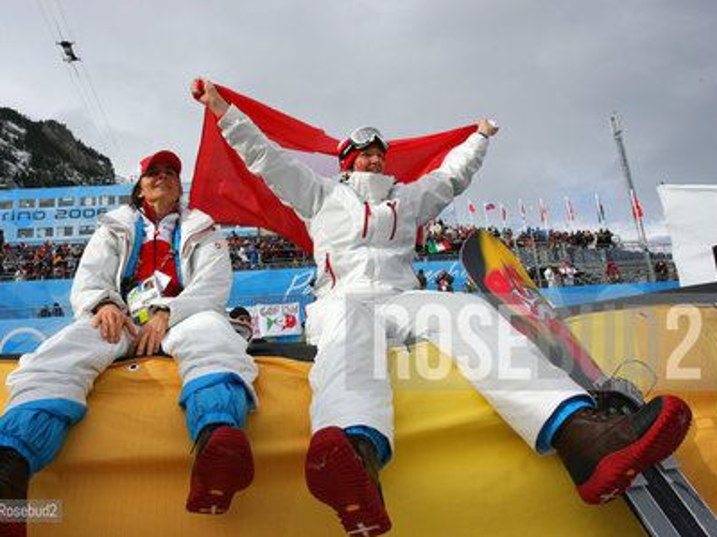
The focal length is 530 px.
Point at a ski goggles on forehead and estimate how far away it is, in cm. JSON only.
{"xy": [362, 142], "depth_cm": 187.2}
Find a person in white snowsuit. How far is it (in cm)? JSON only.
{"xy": [402, 315], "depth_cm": 147.7}
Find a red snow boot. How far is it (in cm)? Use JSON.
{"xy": [619, 444], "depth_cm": 101.7}
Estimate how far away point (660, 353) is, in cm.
149.4
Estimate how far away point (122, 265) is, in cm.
161.5
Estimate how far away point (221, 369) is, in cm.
122.7
